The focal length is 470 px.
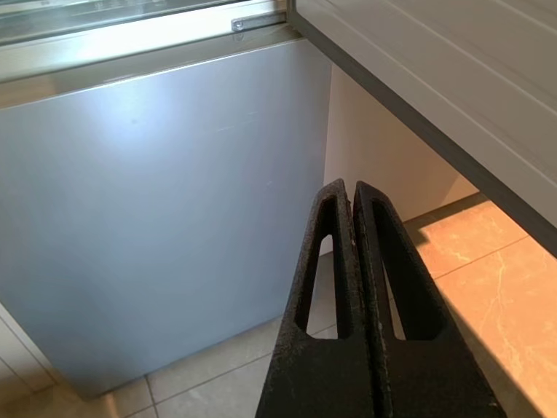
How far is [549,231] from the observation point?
390 mm

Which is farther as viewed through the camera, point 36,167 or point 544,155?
point 36,167

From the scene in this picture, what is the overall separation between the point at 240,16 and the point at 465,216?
109.7 centimetres

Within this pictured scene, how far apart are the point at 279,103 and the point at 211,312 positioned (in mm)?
544

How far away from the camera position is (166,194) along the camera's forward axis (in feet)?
2.629

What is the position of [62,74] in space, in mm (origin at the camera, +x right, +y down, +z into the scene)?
(-289, -180, 647)

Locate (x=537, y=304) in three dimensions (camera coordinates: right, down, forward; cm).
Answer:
(73.7, 27.2, 128.7)

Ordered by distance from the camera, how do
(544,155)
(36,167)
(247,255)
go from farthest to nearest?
(247,255), (36,167), (544,155)

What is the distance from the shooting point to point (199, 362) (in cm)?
120.6

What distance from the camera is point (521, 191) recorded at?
0.402m

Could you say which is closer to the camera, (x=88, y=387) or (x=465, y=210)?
(x=88, y=387)

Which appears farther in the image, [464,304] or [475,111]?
[464,304]

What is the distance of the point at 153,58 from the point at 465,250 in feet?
3.671

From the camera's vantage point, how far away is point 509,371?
1.156 m

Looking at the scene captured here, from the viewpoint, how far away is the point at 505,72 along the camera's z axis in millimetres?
376

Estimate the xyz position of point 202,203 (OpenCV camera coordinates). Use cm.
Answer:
(-13.6, -0.9, 85.2)

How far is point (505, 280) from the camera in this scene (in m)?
1.345

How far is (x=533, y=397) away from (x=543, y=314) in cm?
25.5

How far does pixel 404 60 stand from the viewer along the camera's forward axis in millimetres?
492

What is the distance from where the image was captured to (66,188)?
28.07 inches

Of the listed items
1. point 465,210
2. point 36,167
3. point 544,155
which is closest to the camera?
point 544,155

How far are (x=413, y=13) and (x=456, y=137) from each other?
12.9 centimetres

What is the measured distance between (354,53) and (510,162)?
0.254 meters
